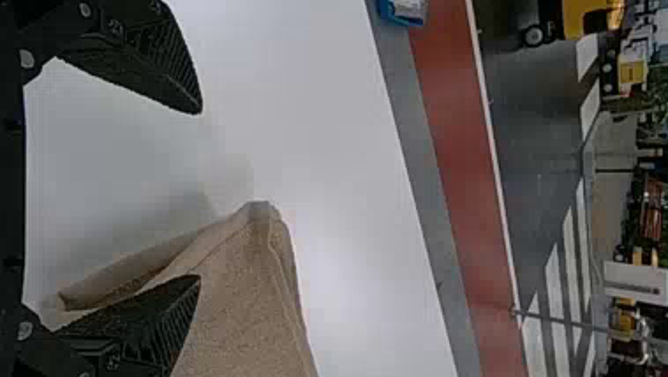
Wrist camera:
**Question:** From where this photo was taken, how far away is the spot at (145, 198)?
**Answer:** ~0.25 m

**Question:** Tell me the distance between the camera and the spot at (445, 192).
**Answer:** ~2.31 m

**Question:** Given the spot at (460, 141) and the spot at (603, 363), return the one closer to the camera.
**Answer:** The spot at (460, 141)

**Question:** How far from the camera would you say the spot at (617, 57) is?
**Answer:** ~7.30 m

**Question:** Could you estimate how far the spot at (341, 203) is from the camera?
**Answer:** ~0.39 m

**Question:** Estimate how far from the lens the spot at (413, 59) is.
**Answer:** ~2.03 m

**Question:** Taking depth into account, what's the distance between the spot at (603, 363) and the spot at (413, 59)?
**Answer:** ~8.47 m

